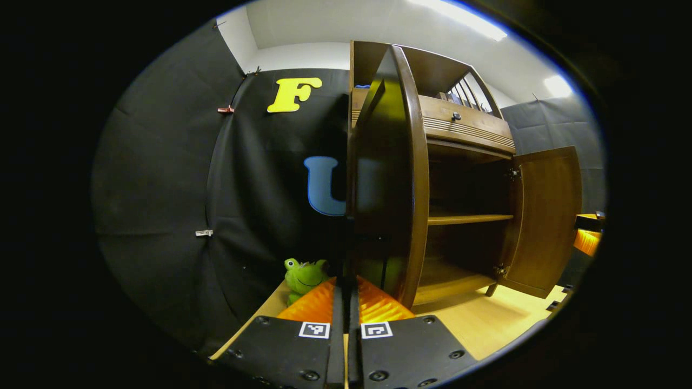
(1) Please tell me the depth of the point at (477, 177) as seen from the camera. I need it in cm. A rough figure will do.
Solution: About 60 cm.
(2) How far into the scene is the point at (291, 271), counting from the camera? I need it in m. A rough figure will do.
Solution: Estimated at 0.48 m.
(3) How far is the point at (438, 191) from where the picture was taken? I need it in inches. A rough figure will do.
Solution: Somewhere near 29 in.
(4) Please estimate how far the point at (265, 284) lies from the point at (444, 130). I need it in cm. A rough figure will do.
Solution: Roughly 110 cm in a straight line.
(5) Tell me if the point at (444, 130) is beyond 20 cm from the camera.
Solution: Yes.
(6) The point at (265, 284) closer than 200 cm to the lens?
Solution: Yes.
